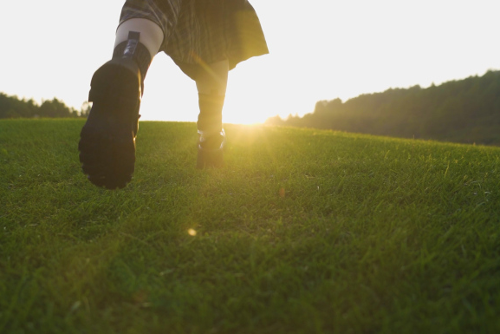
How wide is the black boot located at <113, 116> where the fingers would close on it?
0.092 m
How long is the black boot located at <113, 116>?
0.290 m
